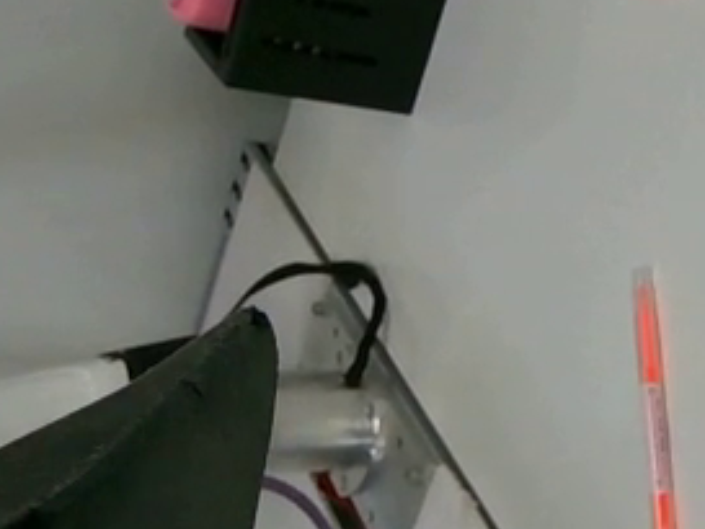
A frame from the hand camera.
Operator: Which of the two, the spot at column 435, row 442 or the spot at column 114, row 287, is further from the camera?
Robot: The spot at column 114, row 287
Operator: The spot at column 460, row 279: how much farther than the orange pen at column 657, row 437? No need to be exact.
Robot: 167 millimeters
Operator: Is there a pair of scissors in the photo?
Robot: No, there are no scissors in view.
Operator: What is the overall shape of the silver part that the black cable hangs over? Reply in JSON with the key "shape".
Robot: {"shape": "cylinder"}
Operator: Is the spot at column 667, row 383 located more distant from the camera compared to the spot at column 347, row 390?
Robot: Nope
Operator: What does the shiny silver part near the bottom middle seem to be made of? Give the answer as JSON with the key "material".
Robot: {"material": "metal"}
